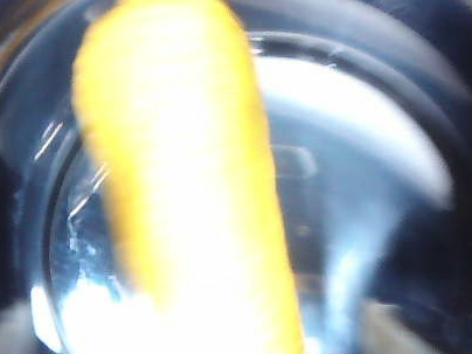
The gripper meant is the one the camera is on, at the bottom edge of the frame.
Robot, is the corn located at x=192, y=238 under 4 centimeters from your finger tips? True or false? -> True
